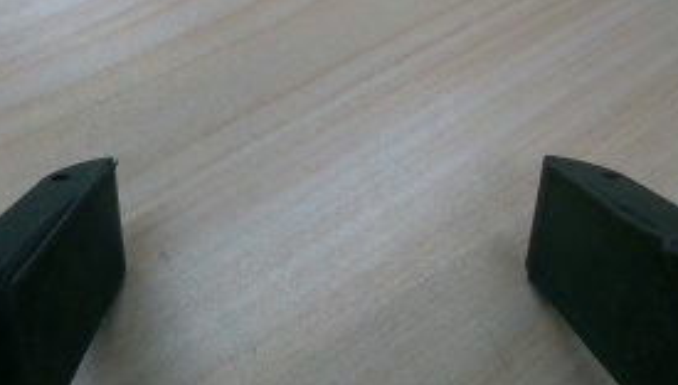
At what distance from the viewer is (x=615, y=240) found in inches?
3.03

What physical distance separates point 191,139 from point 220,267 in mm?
30

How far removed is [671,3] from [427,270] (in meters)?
0.103

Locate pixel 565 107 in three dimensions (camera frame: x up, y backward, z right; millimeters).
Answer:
(20, -131, 53)

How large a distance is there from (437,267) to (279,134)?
0.145ft

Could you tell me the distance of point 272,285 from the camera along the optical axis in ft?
0.352

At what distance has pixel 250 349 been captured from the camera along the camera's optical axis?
0.102 m

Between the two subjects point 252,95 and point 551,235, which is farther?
point 252,95

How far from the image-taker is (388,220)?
11.5 cm

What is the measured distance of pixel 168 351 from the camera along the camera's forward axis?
3.94 inches

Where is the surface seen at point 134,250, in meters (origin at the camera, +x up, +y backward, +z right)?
(-0.012, -0.106, -0.042)

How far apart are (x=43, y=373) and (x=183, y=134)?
2.53 inches

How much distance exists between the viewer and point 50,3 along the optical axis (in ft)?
0.414

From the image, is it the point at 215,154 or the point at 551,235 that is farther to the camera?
the point at 215,154

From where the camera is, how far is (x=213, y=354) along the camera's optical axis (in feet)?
0.331

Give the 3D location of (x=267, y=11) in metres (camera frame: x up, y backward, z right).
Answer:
(0.046, -0.132, -0.018)

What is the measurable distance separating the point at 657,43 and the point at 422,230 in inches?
3.27

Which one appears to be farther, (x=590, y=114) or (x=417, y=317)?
(x=590, y=114)

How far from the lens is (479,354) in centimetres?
10.7

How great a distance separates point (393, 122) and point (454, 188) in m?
0.020

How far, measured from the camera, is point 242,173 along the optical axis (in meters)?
0.115
